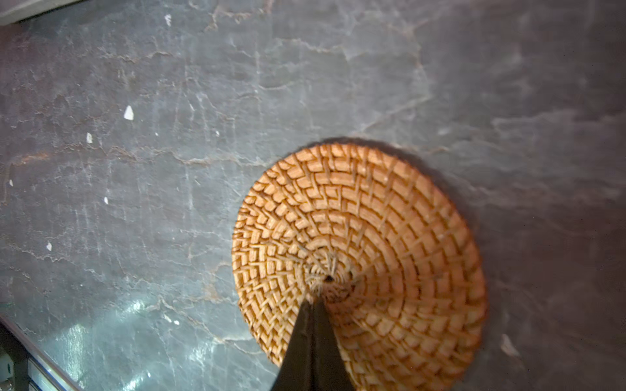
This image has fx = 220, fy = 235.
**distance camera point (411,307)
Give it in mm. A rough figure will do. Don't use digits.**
eighty-two millimetres

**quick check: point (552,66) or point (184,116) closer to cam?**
point (552,66)

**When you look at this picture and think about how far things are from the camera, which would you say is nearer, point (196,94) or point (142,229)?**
point (196,94)

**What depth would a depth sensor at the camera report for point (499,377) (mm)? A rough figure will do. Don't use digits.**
seventy-eight millimetres

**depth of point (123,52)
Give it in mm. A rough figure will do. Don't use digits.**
one hundred thirty-five millimetres

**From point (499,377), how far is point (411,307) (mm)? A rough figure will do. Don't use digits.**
thirty-seven millimetres

